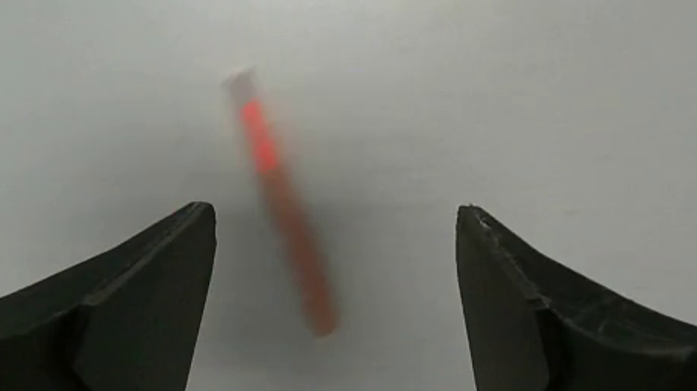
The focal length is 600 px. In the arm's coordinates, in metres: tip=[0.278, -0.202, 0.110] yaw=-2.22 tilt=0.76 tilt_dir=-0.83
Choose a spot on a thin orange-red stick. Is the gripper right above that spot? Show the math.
Thin orange-red stick: at (282, 214)
Going straight down, the gripper lands at: (303, 158)
Gap right in the picture ≈ -0.008 m
Gap up in the picture ≈ -0.024 m
Picture right, in the arm's axes = (cos(yaw), sin(yaw)) = (cos(-2.22), sin(-2.22)) = (-0.605, -0.797)
Picture up, in the arm's axes = (-sin(yaw), cos(yaw)) = (0.797, -0.605)
Move = gap right · picture right + gap up · picture up = -0.008 · (-0.605, -0.797) + (-0.024) · (0.797, -0.605) = (-0.014, 0.021) m
Goal = tip + move = (0.278, -0.202) + (-0.014, 0.021) = (0.264, -0.181) m
Length of the move = √((-0.014)² + 0.021²) = 0.025 m
Lined up (within 0.02 m)? 0.025 ≥ 0.02, so no
